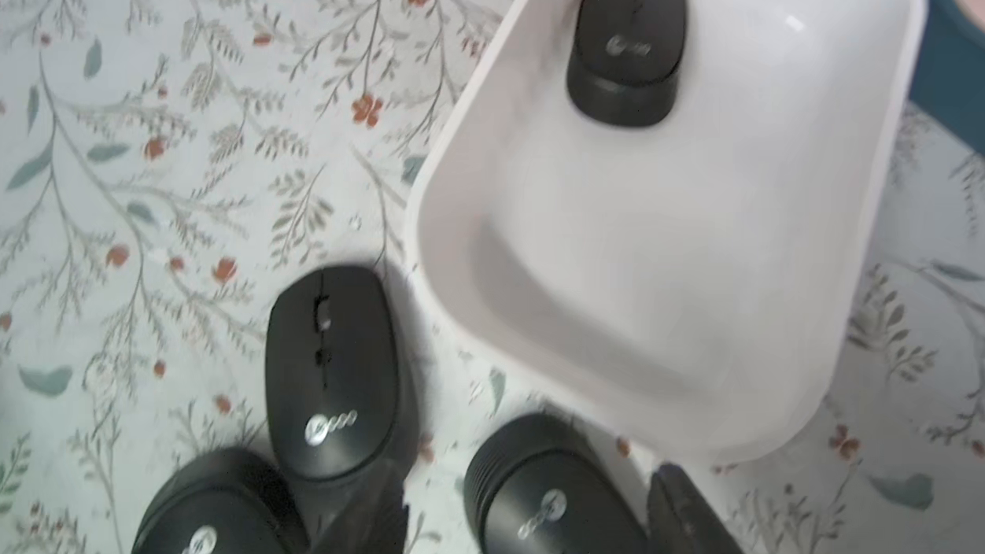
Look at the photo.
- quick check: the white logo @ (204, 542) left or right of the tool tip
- left
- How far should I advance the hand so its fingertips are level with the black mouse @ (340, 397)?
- ~97 mm
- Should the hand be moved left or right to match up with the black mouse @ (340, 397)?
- left
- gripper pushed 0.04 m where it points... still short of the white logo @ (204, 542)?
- yes
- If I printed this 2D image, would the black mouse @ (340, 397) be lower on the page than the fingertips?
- no
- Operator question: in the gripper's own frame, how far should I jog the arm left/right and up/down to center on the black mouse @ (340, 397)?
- left by 77 mm; down by 77 mm
